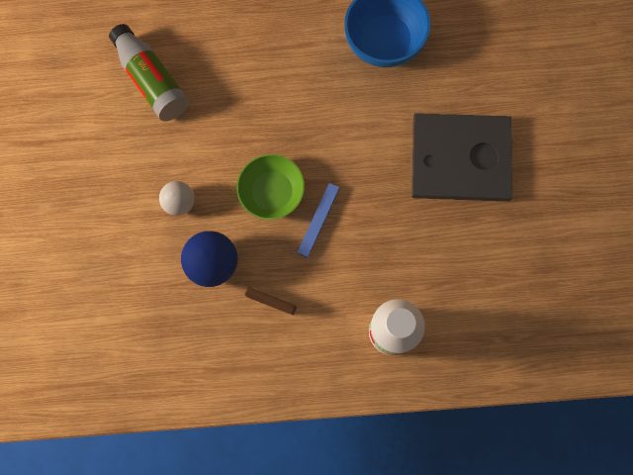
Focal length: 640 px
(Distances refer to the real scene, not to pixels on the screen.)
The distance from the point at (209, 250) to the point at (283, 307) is 0.11 meters.
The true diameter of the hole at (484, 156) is 0.04 meters.
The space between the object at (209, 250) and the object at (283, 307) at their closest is 0.02 meters.
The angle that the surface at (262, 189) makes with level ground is 0°.
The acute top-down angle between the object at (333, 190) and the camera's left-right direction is 66°.
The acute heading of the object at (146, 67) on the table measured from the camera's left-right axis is 54°.
